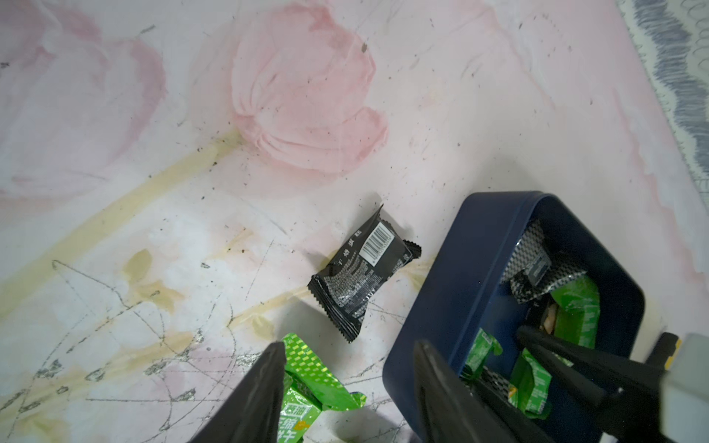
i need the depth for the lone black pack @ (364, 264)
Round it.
The lone black pack @ (364, 264) sits about 17 cm away.

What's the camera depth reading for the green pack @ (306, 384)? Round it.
16 cm from the camera.

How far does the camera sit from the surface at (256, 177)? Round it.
16 cm, roughly.

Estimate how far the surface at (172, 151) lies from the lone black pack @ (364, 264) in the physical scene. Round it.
13 cm

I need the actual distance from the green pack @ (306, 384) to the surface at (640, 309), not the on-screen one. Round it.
Around 30 cm.

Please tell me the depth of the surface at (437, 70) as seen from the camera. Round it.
21 cm from the camera.

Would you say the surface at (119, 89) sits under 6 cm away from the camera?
no

